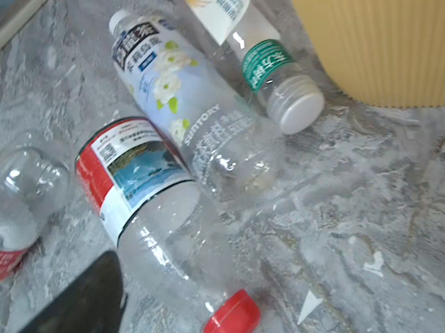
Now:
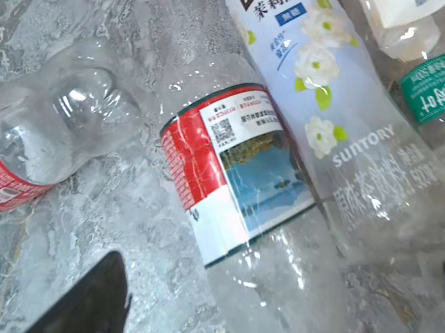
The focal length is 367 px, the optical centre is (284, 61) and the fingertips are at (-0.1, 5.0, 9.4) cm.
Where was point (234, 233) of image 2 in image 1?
[123, 215]
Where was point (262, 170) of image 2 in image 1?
[138, 167]
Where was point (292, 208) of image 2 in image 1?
[163, 184]
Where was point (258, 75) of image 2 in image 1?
[139, 111]
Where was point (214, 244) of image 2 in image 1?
[115, 229]
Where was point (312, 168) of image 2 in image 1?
[183, 157]
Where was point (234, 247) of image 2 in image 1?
[125, 224]
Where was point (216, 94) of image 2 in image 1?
[100, 131]
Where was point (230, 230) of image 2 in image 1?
[121, 214]
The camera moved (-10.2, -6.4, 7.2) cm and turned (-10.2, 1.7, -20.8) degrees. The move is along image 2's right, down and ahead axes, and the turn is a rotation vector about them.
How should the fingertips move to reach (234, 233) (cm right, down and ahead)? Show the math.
Same point in image 1: (123, 215)
Lens distortion: small
With the camera's turn undone = (123, 215) rotated by (10.2, -1.7, 20.8) degrees = (85, 80)
Parallax in y = 80 - 233 = -153 px
Pixels from centre = 80 - 61 = 19 px
Depth = (focal length * move down - pixels from centre * move ahead) / parallax = (367 * (-6.4) - 19 * 7.2) / (-153) = (-2348.8 - 136.8) / (-153) = -2485.6 / (-153) = 16.2 cm
Right of the camera ≈ -2.2 cm
Down from the camera ≈ 7.2 cm
Offset = (right, down, depth) - fingertips = (-2.2, 7.2, 16.2) - (-0.1, 5.0, 9.4) = (-2.1, 2.2, 6.8) cm
Would the fingertips close on that exact spot? no
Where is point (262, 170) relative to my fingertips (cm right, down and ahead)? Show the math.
Same point in image 1: (138, 167)
Lens distortion: small
With the camera's turn undone = (138, 167) rotated by (10.2, -1.7, 20.8) degrees = (112, 42)
Parallax in x = 112 - 262 = -150 px
Pixels from centre = 112 - 284 = -172 px
Depth = (focal length * move right - pixels from centre * move ahead) / parallax = (367 * (-10.2) - (-172) * 7.2) / (-150) = (-3743.4 - (-1238.4)) / (-150) = -2505 / (-150) = 16.7 cm
Right of the camera ≈ -1.0 cm
Down from the camera ≈ 4.7 cm
Offset = (right, down, depth) - fingertips = (-1.0, 4.7, 16.7) - (-0.1, 5.0, 9.4) = (-0.9, -0.3, 7.3) cm
Would the fingertips close on that exact spot? no
